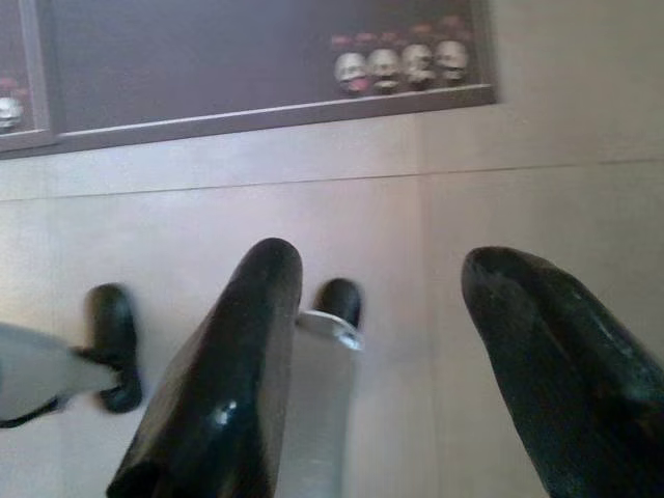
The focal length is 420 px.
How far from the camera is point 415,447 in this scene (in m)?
0.602

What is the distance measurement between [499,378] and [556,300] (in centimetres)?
2.4

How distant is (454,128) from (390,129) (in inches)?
3.69

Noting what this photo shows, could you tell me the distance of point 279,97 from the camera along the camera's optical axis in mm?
628

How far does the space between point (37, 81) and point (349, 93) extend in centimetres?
47.2

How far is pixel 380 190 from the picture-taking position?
616 millimetres

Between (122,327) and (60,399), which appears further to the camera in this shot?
(122,327)

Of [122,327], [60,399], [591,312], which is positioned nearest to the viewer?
[591,312]

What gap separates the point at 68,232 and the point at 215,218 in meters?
0.224

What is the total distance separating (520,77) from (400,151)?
20.6 cm

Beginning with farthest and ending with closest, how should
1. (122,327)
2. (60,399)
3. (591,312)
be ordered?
(122,327)
(60,399)
(591,312)

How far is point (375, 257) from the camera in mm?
613

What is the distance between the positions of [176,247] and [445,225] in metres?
0.396

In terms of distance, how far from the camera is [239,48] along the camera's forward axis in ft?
2.087

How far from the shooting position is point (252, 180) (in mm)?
624

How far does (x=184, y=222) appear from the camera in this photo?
625 mm

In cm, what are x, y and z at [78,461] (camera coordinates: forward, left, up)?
(62.3, 37.6, -32.2)

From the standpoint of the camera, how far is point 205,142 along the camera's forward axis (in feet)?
2.060

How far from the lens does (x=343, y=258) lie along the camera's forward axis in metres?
0.615

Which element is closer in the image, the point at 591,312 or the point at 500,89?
the point at 591,312

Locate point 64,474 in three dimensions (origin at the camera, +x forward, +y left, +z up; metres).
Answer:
(0.623, 0.396, -0.341)

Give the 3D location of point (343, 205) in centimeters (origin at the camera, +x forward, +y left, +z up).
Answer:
(61.7, -1.7, 5.6)
